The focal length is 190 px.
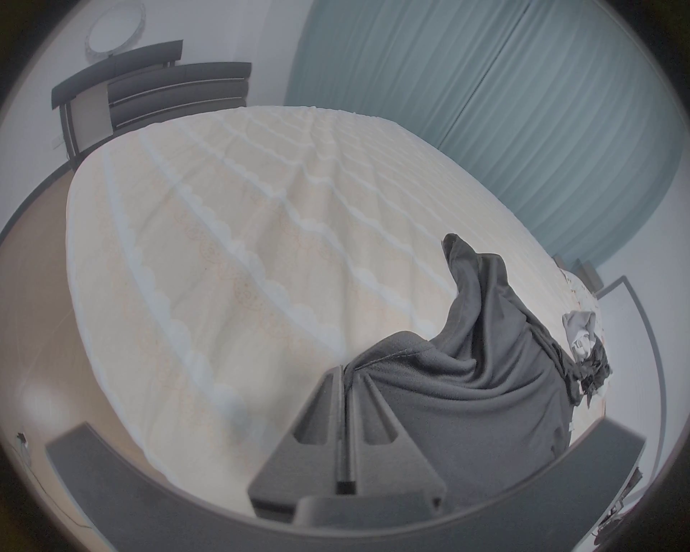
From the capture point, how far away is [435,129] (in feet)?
3.52

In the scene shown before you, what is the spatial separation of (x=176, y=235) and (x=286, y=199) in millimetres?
116

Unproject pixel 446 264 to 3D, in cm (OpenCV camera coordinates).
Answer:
(14.2, -1.5, 23.8)

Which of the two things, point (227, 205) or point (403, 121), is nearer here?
point (227, 205)

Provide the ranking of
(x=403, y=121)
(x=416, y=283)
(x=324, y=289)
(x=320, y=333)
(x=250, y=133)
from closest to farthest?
(x=320, y=333) < (x=324, y=289) < (x=416, y=283) < (x=250, y=133) < (x=403, y=121)

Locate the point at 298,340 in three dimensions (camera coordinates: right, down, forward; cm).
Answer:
(-3.2, 4.5, 12.2)

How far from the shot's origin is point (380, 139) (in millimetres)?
515

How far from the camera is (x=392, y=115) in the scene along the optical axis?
46.23 inches

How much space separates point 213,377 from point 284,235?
127 millimetres

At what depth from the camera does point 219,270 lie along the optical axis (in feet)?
0.41

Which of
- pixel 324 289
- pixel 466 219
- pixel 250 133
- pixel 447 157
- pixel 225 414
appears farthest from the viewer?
pixel 447 157

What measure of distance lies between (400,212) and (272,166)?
19.4 centimetres

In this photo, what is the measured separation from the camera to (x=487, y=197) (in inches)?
28.49

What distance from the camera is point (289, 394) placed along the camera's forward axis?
0.10m

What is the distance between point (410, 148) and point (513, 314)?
668 millimetres

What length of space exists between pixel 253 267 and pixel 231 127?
0.33 meters

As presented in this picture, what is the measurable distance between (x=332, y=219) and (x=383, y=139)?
532mm

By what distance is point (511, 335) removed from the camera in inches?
6.77

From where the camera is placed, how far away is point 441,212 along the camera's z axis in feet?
1.09

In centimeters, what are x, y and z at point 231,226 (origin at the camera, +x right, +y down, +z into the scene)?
(-10.2, -4.4, 15.0)

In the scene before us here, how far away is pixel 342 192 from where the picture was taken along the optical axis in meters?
0.24

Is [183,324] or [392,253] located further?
[392,253]
